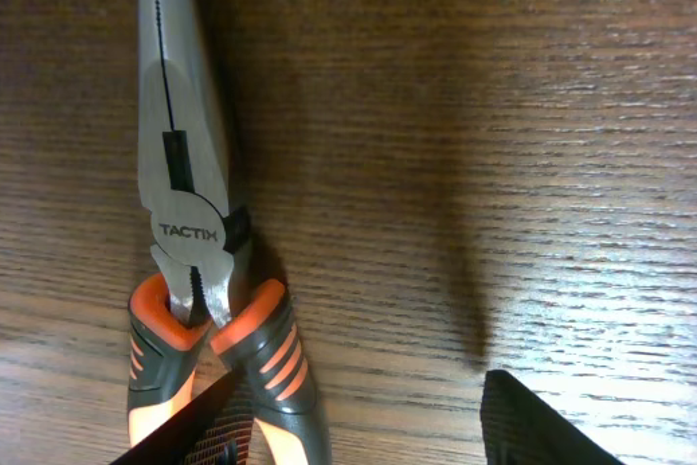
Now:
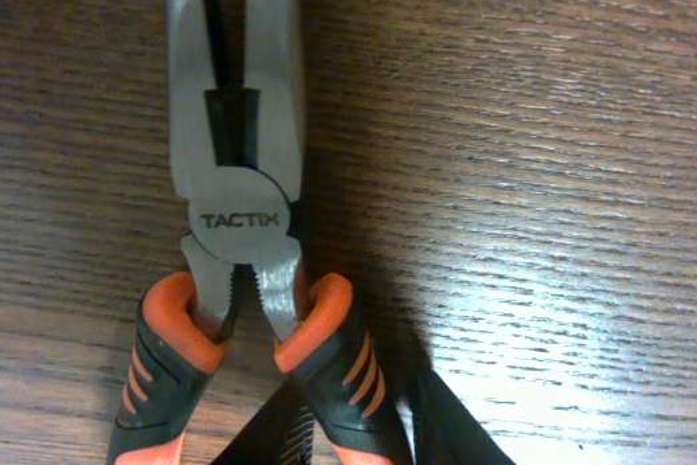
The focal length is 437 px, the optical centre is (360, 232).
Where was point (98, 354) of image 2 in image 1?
[106, 333]
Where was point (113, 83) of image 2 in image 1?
[73, 128]
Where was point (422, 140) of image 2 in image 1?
[311, 151]
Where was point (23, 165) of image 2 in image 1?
[28, 194]
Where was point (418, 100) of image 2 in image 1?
[300, 118]
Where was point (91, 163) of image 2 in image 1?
[71, 189]
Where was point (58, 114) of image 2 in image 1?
[42, 155]
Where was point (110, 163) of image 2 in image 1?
[84, 188]
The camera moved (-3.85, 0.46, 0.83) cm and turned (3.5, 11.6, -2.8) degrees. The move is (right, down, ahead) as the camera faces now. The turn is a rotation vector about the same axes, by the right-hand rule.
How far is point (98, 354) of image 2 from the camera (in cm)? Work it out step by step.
Same point in image 1: (106, 333)
Lens distortion: small
Without the rotation = (106, 333) rotated by (-3.5, -11.6, 2.8) degrees = (-43, 363)
Shift in x = -43 - 98 = -141 px
Pixels from centre = -43 - 360 = -403 px
Depth = (focal length × move right - pixels from centre × move ahead) / shift = (437 × (-3.85) - (-403) × 0.83) / (-141) = (-1682.45 - (-334.49)) / (-141) = -1347.96 / (-141) = 9.6 cm
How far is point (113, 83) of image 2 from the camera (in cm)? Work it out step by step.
Same point in image 1: (73, 128)
Lens distortion: small
Without the rotation = (73, 128) rotated by (-3.5, -11.6, 2.8) degrees = (-63, 122)
Shift in x = -63 - 113 = -176 px
Pixels from centre = -63 - 360 = -423 px
Depth = (focal length × move right - pixels from centre × move ahead) / shift = (437 × (-3.85) - (-423) × 0.83) / (-176) = (-1682.45 - (-351.09)) / (-176) = -1331.36 / (-176) = 7.6 cm
